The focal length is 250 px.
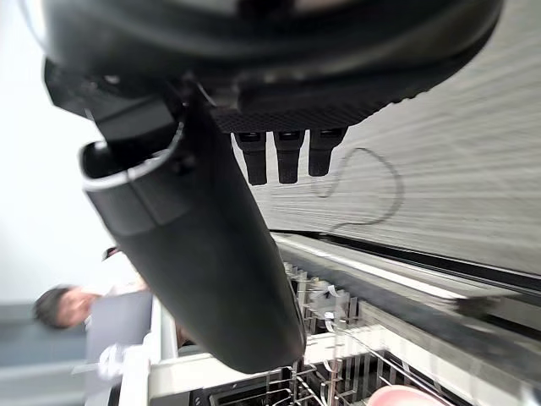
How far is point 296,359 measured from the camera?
0.10 meters

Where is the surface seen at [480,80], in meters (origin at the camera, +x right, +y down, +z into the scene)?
(0.527, -0.324, 0.639)

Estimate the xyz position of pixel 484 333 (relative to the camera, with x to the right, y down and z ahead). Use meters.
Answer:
(0.132, 0.079, 0.157)

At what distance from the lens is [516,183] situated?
0.56 meters

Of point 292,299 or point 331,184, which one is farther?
point 331,184

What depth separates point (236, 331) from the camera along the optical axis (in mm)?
75

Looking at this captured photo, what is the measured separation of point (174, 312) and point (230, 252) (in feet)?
0.08

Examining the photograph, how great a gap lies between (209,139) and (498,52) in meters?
0.87

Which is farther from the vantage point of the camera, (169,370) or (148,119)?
(169,370)

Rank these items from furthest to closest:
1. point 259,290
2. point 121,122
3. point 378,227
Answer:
point 378,227
point 259,290
point 121,122

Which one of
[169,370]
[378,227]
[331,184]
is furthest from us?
[331,184]

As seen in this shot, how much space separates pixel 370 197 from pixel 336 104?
95.3cm

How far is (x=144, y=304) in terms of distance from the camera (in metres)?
1.02

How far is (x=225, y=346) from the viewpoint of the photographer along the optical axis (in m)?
0.08

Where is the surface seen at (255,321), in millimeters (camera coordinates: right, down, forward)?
(-6, 34, 75)

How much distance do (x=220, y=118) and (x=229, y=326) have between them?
5.8 centimetres

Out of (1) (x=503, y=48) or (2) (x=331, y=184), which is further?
(2) (x=331, y=184)

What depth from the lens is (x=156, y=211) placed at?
0.05 meters

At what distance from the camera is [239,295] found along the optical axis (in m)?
0.07

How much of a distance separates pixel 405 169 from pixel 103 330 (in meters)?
1.19

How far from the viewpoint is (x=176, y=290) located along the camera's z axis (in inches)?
2.42

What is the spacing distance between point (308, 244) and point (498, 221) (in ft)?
1.72

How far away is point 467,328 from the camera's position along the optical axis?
166 millimetres
